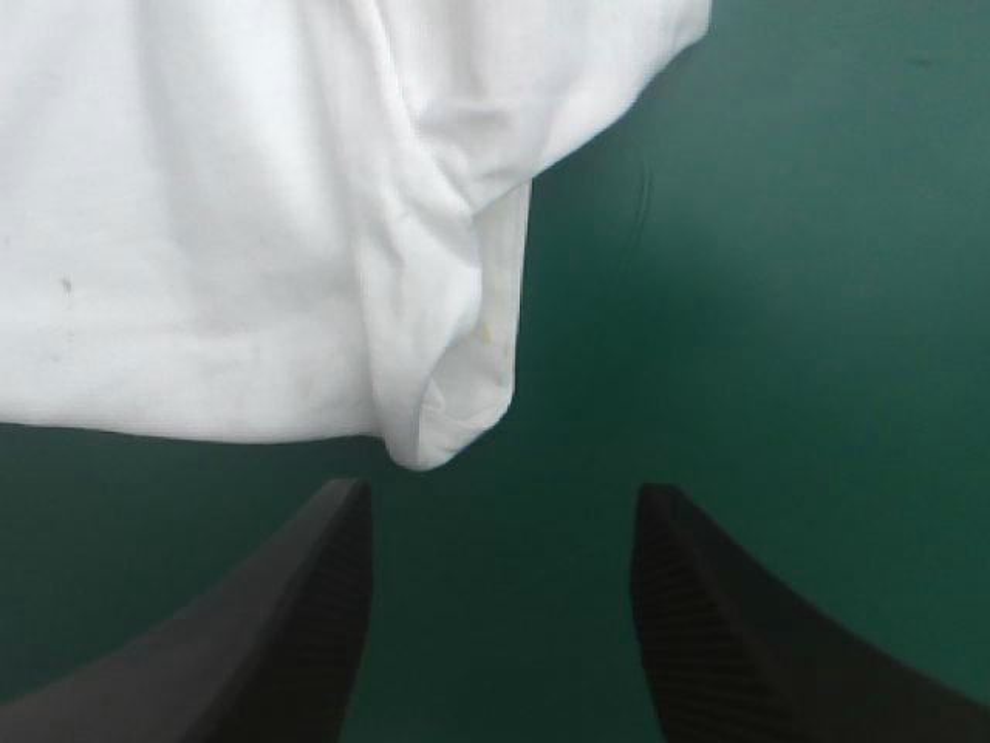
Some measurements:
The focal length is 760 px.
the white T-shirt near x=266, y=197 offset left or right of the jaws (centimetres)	5 to the left
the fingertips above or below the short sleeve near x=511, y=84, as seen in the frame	below
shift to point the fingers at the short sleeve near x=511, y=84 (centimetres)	0 to the right and 7 up
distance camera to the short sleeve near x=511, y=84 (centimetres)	13
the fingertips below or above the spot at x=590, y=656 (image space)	above
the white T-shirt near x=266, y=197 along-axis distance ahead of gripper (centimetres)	5
